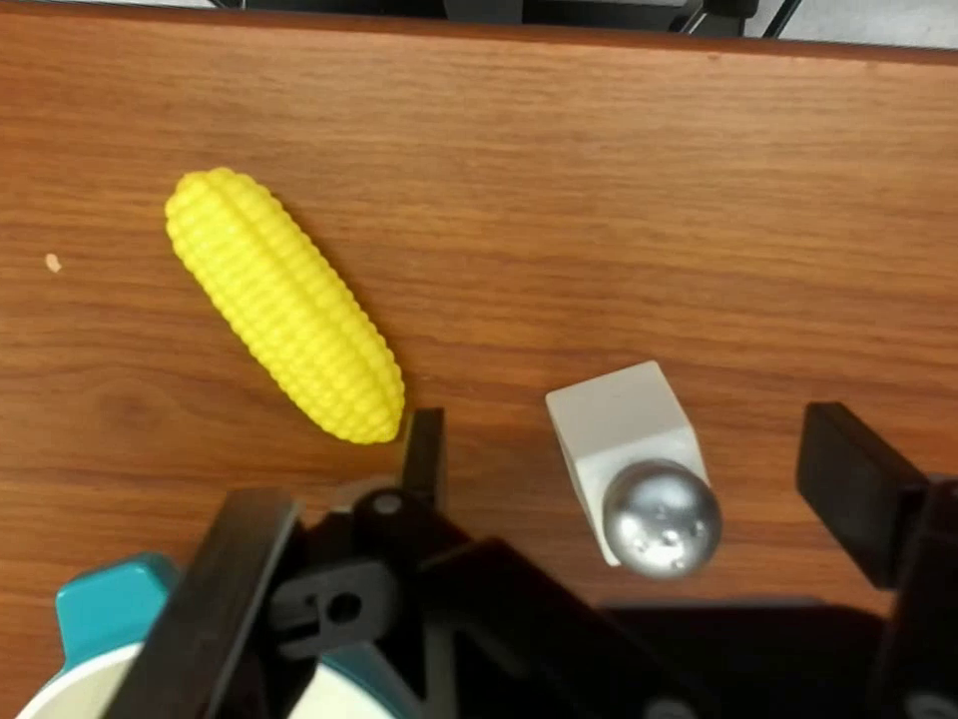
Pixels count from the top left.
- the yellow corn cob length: 4 in
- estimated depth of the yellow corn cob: 8 in
